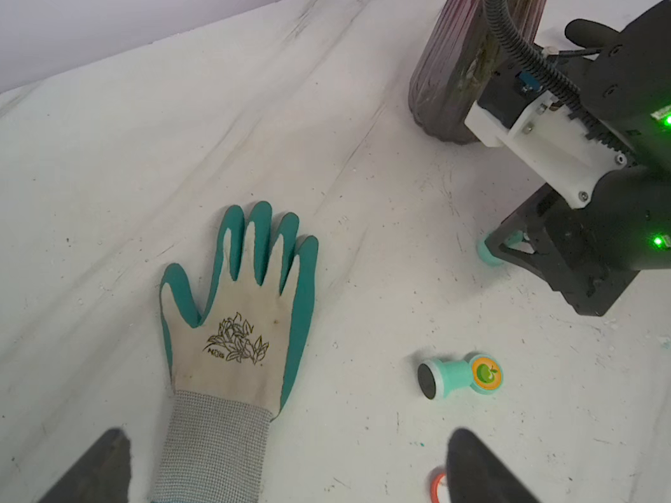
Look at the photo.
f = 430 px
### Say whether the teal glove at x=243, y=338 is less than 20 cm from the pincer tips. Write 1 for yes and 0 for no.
0

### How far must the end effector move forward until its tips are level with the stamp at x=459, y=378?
Approx. 16.8 cm.

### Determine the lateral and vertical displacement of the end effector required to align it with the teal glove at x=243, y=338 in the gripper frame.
Left by 4.0 cm, down by 14.5 cm.

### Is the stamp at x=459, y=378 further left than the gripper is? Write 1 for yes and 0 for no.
0

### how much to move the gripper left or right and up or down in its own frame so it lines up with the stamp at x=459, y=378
Right by 12.2 cm, down by 15.9 cm.

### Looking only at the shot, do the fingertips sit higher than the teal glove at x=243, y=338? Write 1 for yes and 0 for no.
0.

